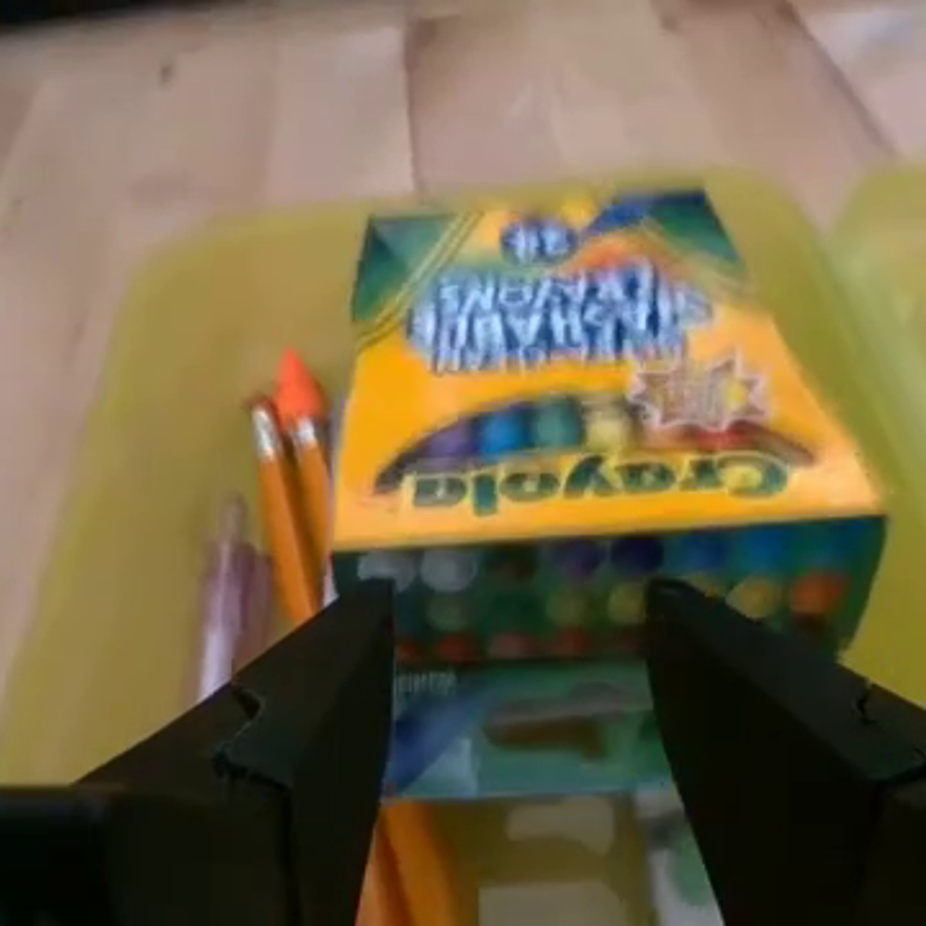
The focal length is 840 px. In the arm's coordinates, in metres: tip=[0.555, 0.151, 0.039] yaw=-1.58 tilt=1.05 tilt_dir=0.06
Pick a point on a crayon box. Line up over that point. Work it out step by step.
Crayon box: pixel (598, 446)
Spot straight below the gripper: (536, 632)
Gap right in the image: about 0.011 m
Gap up in the image: about 0.022 m
Image right, in the arm's axes = (cos(yaw), sin(yaw)) = (cos(-1.58), sin(-1.58)) = (-0.009, -1.000)
Image up, in the arm's axes = (-sin(yaw), cos(yaw)) = (1.000, -0.009)
Move = gap right * image right + gap up * image up = 0.011 * (-0.009, -1.000) + 0.022 * (1.000, -0.009) = (0.022, -0.011) m
Goal = tip + move = (0.555, 0.151) + (0.022, -0.011) = (0.577, 0.140) m
Length of the move = sqrt(0.022^2 + (-0.011)^2) = 0.025 m
Lined up already (within 0.02 m)? 0.025 >= 0.02, so no
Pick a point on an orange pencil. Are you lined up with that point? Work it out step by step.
Orange pencil: pixel (284, 523)
Spot straight below the gripper: (536, 632)
Gap right in the image: about -0.046 m
Gap up in the image: about 0.037 m
Image right, in the arm's axes = (cos(yaw), sin(yaw)) = (cos(-1.58), sin(-1.58)) = (-0.009, -1.000)
Image up, in the arm's axes = (-sin(yaw), cos(yaw)) = (1.000, -0.009)
Move = gap right * image right + gap up * image up = -0.046 * (-0.009, -1.000) + 0.037 * (1.000, -0.009) = (0.037, 0.046) m
Goal = tip + move = (0.555, 0.151) + (0.037, 0.046) = (0.592, 0.197) m
Length of the move = sqrt(0.037^2 + 0.046^2) = 0.059 m
Lined up (within 0.02 m)? 0.059 >= 0.02, so no
